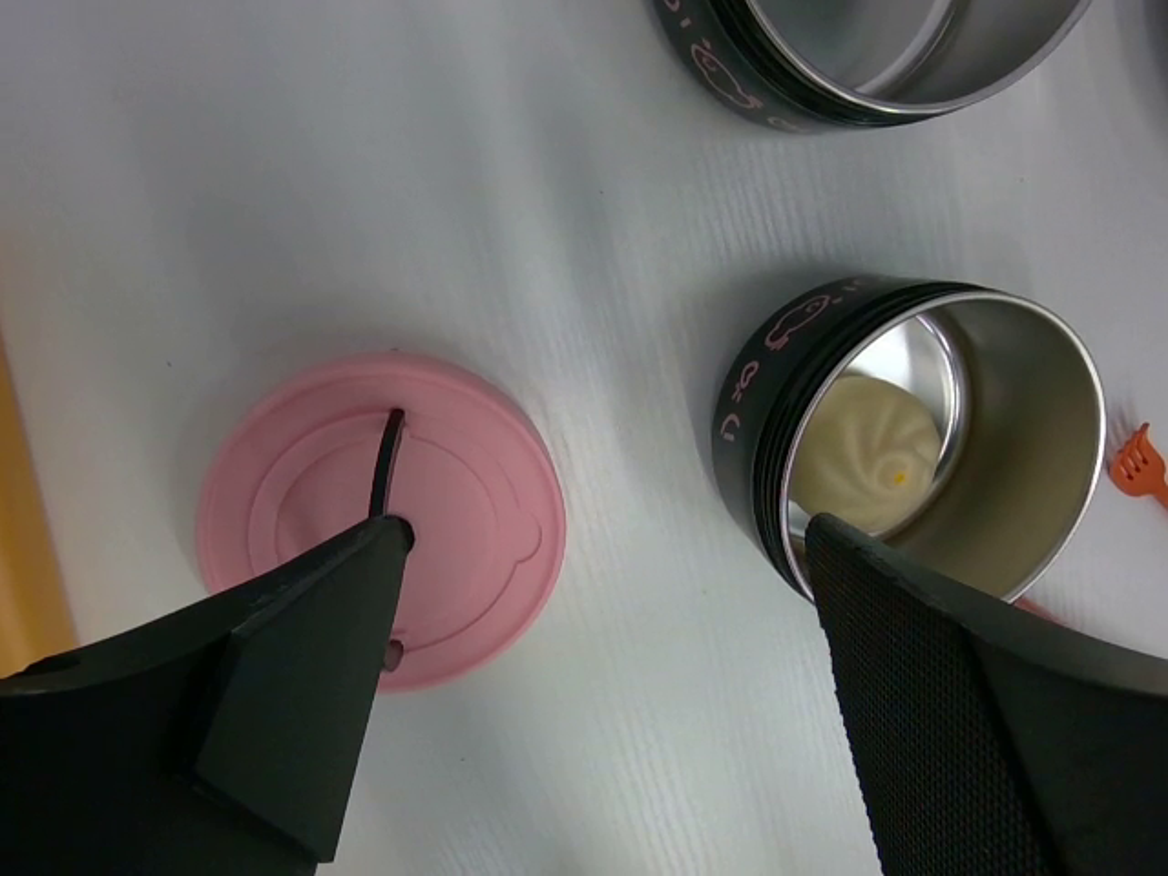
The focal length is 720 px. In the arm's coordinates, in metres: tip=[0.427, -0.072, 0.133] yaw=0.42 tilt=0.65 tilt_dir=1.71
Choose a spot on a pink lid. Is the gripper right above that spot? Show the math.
Pink lid: pixel (477, 488)
Going straight down, the gripper lands at: (535, 415)
Offset right in the image: about -0.022 m
Offset up in the image: about -0.021 m
Image right, in the arm's axes = (cos(yaw), sin(yaw)) = (cos(0.42), sin(0.42)) = (0.913, 0.408)
Image up, in the arm's axes = (-sin(yaw), cos(yaw)) = (-0.408, 0.913)
Move = offset right * image right + offset up * image up = -0.022 * (0.913, 0.408) + (-0.021) * (-0.408, 0.913) = (-0.012, -0.028) m
Goal = tip + move = (0.427, -0.072) + (-0.012, -0.028) = (0.415, -0.100) m
Length of the move = sqrt((-0.012)^2 + (-0.028)^2) = 0.030 m
Lined up (within 0.02 m)? 0.030 >= 0.02, so no
